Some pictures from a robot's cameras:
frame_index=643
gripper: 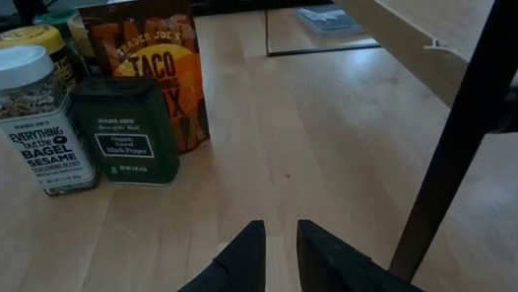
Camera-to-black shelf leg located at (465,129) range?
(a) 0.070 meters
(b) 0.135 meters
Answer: (a) 0.070 meters
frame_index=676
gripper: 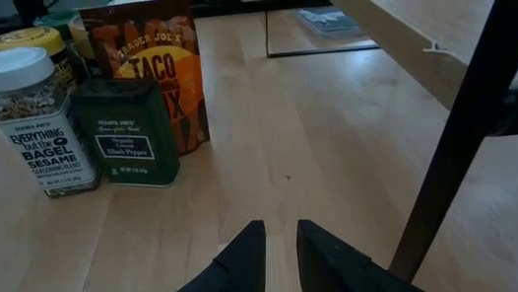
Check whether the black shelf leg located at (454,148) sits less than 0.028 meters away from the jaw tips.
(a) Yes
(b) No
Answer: (b) No
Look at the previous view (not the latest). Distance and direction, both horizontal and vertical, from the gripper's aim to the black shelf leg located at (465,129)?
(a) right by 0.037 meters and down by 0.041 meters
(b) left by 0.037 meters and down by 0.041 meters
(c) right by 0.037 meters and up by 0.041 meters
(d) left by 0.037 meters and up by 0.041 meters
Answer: (c) right by 0.037 meters and up by 0.041 meters
